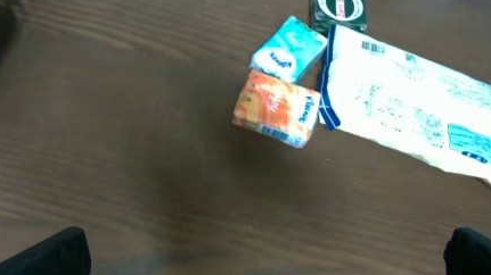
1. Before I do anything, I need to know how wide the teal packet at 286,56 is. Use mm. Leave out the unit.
47
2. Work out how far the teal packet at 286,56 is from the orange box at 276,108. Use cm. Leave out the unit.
6.0
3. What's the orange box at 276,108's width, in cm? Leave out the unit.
7.4
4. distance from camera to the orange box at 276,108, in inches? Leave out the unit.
13.6
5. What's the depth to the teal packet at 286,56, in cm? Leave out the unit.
37.0
